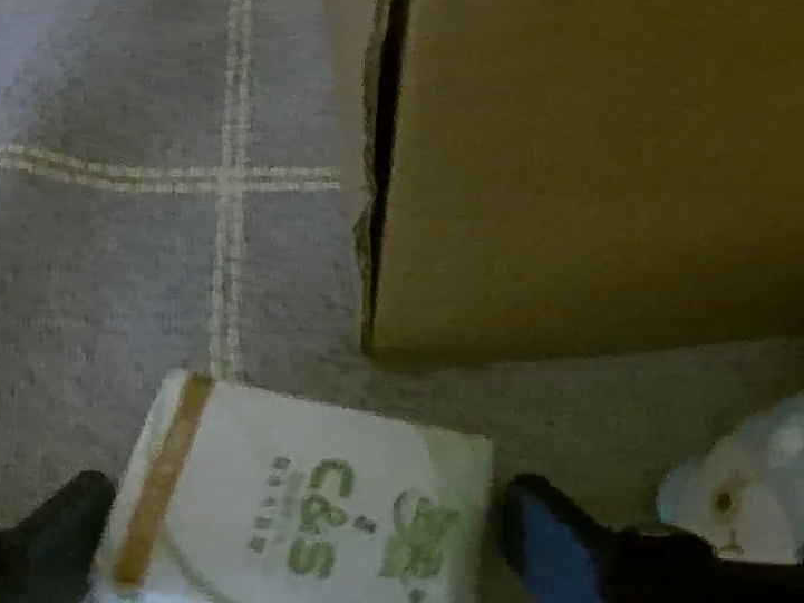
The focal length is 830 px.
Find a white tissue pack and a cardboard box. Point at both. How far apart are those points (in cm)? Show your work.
White tissue pack: pixel (281, 529), depth ≈ 13.0 cm
Cardboard box: pixel (603, 147), depth ≈ 11.1 cm
Offset in the image plane ≈ 7.5 cm
Depth offset = 13.0 − 11.1 = 1.9 cm
Straight-line distance = √(offset in the image plane² + depth offset²) = √(7.5² + 1.9²) = 7.7 cm
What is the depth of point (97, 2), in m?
0.232
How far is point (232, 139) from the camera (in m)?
0.208
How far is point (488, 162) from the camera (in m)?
0.115
